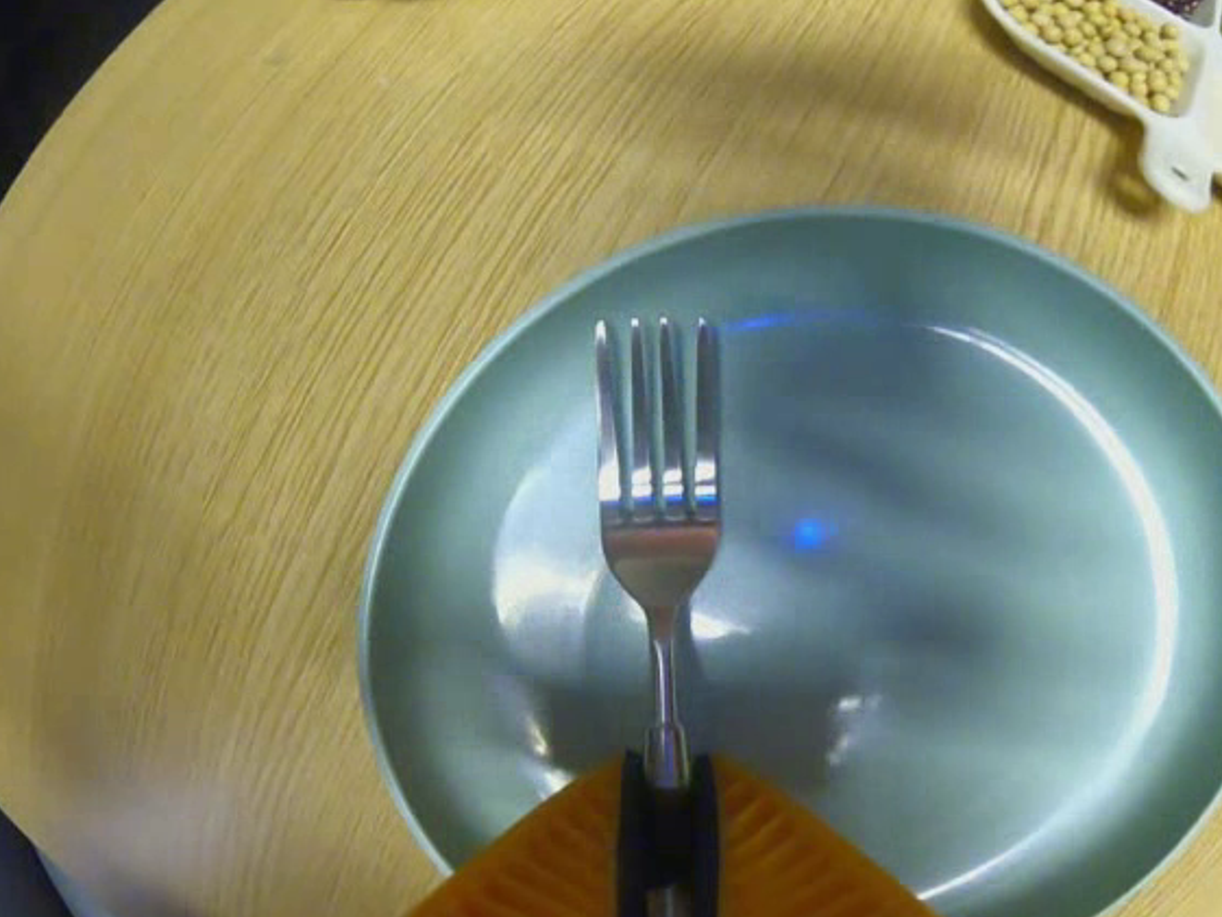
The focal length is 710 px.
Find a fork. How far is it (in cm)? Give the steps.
Location: (661, 576)
Endpoints: (605, 555), (712, 553)
Apparent size = sqrt((712 - 605)**2 + (555 - 553)**2) = 107 px
Physical size ~ 2.2 cm
Depth = focal length * physical size / apparent size = 710 * 2.2 / 107 = 14.6 cm
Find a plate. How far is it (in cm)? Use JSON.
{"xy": [990, 597], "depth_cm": 16.1}
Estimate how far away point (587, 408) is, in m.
0.163
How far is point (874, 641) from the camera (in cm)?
16.3
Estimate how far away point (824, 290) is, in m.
0.158
